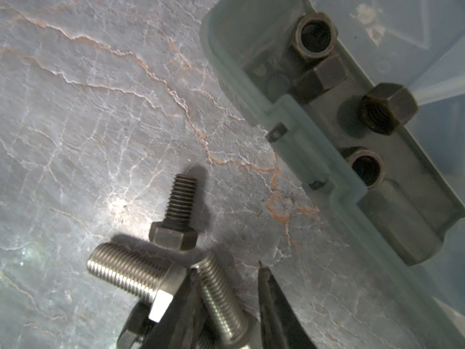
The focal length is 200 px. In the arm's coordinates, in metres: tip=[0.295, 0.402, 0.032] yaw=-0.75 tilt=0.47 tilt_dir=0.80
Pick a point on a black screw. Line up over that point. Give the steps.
Black screw: at (132, 328)
Going straight down, the gripper lands at: (226, 270)
Gap right in the picture ≈ -0.048 m
Gap up in the picture ≈ -0.024 m
Picture right, in the arm's axes = (cos(yaw), sin(yaw)) = (cos(-0.75), sin(-0.75)) = (0.732, -0.682)
Picture up, in the arm's axes = (-sin(yaw), cos(yaw)) = (0.682, 0.732)
Move = gap right × picture right + gap up × picture up = -0.048 × (0.732, -0.682) + (-0.024) × (0.682, 0.732) = (-0.052, 0.015) m
Goal = tip + move = (0.295, 0.402) + (-0.052, 0.015) = (0.243, 0.417) m
Distance to move = √((-0.052)² + 0.015²) = 0.054 m
Lined up to begin with (within 0.02 m)? 0.054 ≥ 0.02, so no
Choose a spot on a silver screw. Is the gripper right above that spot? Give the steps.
Silver screw: at (221, 302)
Going straight down, the gripper lands at: (226, 270)
Gap right in the picture ≈ -0.003 m
Gap up in the picture ≈ -0.012 m
Picture right, in the arm's axes = (cos(yaw), sin(yaw)) = (cos(-0.75), sin(-0.75)) = (0.732, -0.682)
Picture up, in the arm's axes = (-sin(yaw), cos(yaw)) = (0.682, 0.732)
Move = gap right × picture right + gap up × picture up = -0.003 × (0.732, -0.682) + (-0.012) × (0.682, 0.732) = (-0.010, -0.007) m
Goal = tip + move = (0.295, 0.402) + (-0.010, -0.007) = (0.285, 0.395) m
Distance to move = √((-0.010)² + (-0.007)²) = 0.012 m
Lined up (within 0.02 m)? 0.012 < 0.02, so yes
